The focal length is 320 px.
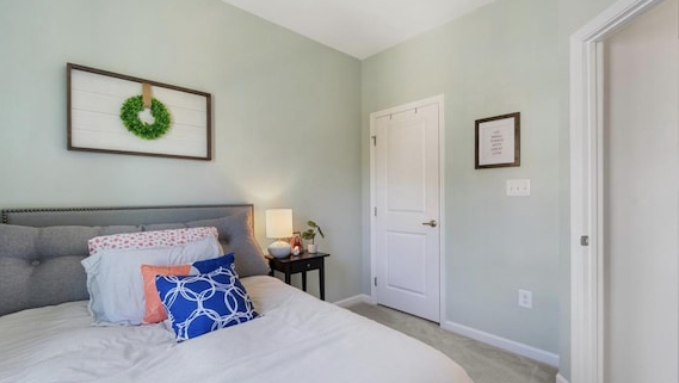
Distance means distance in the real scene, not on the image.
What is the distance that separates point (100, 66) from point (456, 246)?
2.95 metres

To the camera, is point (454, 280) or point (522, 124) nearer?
point (522, 124)

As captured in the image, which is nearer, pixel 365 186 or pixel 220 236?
pixel 220 236

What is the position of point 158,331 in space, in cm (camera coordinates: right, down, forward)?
(-76, 58, 135)

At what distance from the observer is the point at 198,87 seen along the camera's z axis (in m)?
2.47

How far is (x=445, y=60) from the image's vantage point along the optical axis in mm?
2921

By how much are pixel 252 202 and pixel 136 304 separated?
1.40 metres

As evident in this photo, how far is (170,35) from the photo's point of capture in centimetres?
233

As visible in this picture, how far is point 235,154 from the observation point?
268cm

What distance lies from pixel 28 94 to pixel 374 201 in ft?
9.30

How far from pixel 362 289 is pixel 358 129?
1.81 meters

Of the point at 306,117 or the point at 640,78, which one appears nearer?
the point at 640,78

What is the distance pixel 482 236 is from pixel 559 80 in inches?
49.6

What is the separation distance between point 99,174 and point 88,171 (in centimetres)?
6

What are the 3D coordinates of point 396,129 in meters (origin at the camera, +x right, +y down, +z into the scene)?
(0.59, -0.64, 3.34)

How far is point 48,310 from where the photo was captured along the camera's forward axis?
1511 millimetres

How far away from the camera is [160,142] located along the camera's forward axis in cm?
227

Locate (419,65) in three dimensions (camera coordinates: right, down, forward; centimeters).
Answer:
(77, -122, 313)

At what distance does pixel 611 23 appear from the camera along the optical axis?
1.63 meters

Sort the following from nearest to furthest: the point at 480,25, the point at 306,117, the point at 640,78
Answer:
the point at 640,78, the point at 480,25, the point at 306,117

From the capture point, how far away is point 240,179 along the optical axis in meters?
2.71

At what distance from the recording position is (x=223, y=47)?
2617 millimetres

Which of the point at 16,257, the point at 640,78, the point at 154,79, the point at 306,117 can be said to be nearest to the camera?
the point at 16,257
